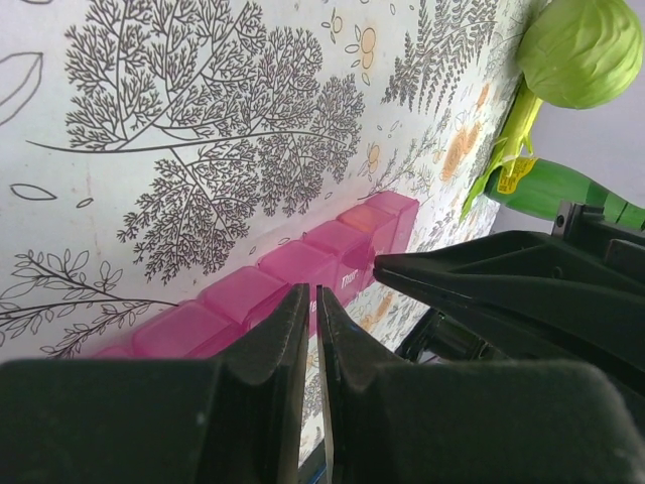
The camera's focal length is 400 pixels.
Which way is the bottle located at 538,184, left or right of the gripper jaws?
That's right.
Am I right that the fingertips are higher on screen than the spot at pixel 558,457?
Yes.
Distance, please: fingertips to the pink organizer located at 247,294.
2.5 centimetres.
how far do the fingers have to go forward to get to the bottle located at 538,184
I'd say 27.0 centimetres.
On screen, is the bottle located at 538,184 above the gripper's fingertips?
Yes.
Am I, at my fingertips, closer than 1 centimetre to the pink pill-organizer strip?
No
